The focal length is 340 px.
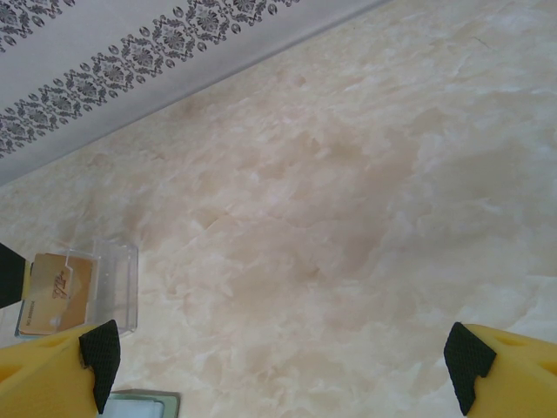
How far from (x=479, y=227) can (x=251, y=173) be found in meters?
0.232

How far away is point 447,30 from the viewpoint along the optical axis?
1.211 feet

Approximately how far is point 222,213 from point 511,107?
0.953 ft

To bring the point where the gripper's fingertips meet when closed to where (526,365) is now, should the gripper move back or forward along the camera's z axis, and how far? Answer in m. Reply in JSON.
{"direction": "back", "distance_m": 0.027}

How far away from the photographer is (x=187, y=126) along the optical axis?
0.498 meters

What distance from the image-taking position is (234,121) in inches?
17.86

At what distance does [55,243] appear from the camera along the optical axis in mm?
498

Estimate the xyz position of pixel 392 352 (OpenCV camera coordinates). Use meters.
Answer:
(0.079, 0.097, 0.238)

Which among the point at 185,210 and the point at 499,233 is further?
the point at 185,210

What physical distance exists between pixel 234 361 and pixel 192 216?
0.577 ft

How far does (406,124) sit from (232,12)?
0.308 metres

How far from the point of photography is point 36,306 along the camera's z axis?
329 millimetres

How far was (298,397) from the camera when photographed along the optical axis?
9.81 inches

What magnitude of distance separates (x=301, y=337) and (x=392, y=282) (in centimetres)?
8.3

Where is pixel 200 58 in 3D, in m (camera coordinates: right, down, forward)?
(-0.121, -0.239, 0.530)

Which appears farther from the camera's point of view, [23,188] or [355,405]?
[23,188]

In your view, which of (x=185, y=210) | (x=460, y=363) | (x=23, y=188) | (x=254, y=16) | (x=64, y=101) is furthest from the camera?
(x=23, y=188)

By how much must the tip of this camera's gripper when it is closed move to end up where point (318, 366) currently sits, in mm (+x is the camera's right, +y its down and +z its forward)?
(29, 79, 161)

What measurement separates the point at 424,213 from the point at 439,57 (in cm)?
18.7

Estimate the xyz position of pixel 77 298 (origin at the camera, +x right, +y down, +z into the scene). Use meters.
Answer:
(-0.213, 0.090, 0.358)

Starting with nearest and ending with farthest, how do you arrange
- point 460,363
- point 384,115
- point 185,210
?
point 460,363
point 384,115
point 185,210

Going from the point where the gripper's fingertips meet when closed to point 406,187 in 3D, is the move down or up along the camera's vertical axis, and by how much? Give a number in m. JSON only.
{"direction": "up", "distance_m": 0.057}

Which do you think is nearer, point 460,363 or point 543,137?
point 460,363

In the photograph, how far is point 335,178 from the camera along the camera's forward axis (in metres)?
0.335

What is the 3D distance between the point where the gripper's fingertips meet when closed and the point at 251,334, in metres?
0.211

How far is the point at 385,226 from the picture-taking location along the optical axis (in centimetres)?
28.7

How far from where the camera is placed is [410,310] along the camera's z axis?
0.246 m
